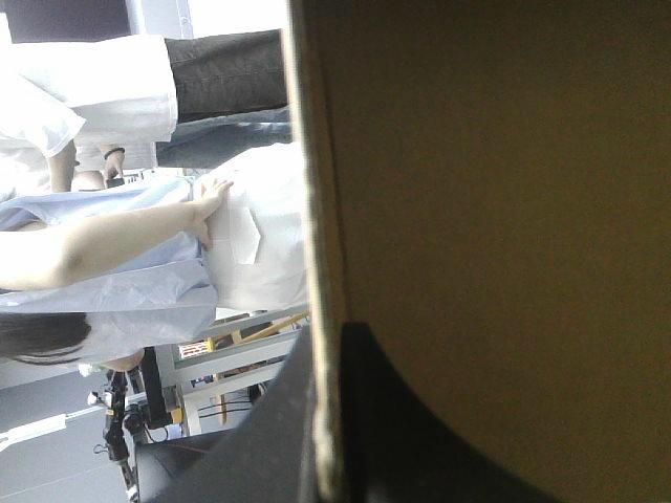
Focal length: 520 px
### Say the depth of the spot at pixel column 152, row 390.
1.74 m

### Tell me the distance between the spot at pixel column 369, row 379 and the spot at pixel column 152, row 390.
1.83 m

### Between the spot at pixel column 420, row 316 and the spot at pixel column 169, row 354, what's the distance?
1.77 m

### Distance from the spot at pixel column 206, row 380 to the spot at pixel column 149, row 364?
0.27 m

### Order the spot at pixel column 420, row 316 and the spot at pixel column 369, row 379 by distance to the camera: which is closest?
the spot at pixel column 369, row 379

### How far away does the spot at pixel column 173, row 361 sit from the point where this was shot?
1.81 m

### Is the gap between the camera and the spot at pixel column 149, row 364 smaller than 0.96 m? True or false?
false

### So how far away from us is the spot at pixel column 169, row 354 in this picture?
1.78 m

